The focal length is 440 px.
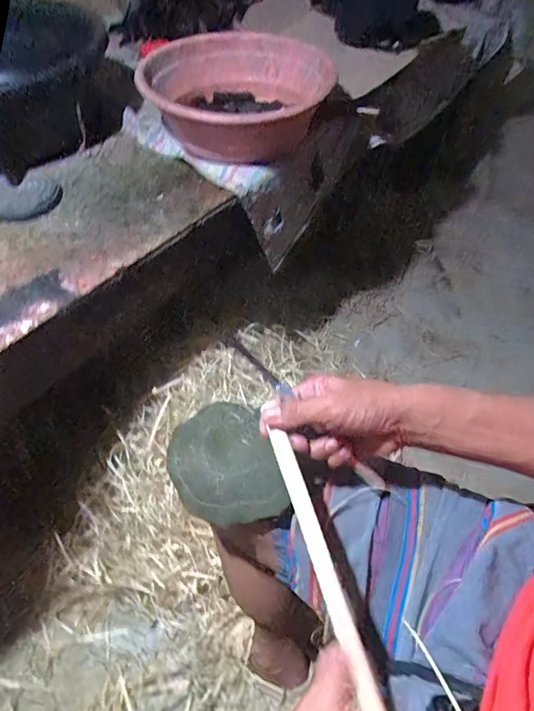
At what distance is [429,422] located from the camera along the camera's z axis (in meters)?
0.367

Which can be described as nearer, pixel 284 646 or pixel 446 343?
pixel 284 646

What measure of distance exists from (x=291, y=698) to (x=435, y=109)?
4.397 ft

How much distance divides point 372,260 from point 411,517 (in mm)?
1109

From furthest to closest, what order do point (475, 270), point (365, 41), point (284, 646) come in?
point (475, 270) > point (365, 41) > point (284, 646)

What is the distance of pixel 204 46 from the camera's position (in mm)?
757

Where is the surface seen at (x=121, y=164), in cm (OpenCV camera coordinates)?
(-23.5, -30.7, 70.2)

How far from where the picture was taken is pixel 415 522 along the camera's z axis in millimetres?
418

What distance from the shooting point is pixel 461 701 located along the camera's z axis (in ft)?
1.114

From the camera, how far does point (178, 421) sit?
75.1cm

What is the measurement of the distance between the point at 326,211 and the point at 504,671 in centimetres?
112.3

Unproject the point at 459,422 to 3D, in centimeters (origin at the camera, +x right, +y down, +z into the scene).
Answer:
(15.9, 5.5, 36.1)

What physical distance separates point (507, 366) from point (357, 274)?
1.703ft

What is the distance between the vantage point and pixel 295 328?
3.869ft

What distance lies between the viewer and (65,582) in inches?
29.52

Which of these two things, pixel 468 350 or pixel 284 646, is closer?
pixel 284 646

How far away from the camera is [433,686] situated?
0.346 meters

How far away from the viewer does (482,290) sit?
1.577m

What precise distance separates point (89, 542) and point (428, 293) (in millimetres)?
1214

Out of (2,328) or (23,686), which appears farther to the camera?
(23,686)

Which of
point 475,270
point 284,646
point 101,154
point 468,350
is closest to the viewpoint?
point 284,646

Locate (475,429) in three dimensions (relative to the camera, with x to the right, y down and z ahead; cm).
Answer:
(17.1, 6.1, 35.9)

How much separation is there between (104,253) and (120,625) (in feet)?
2.166
